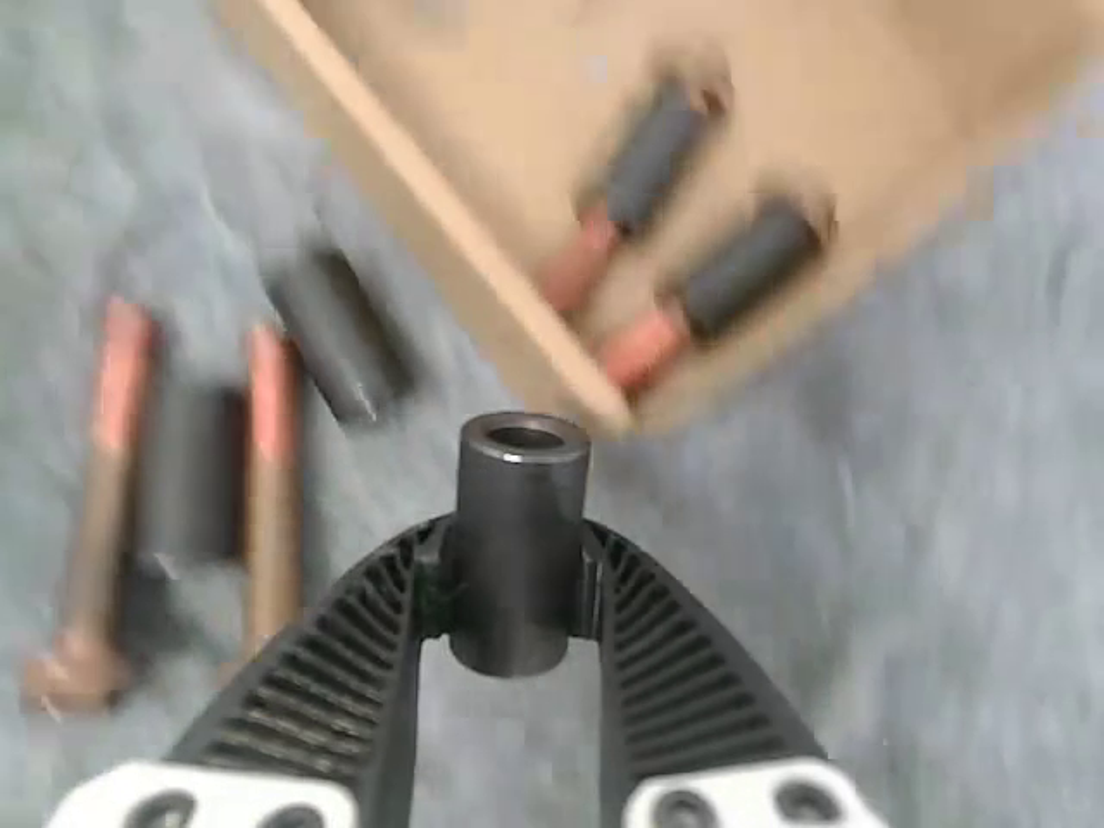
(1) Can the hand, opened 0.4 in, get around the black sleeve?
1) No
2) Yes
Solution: 1
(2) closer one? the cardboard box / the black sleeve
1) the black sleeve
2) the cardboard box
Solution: 1
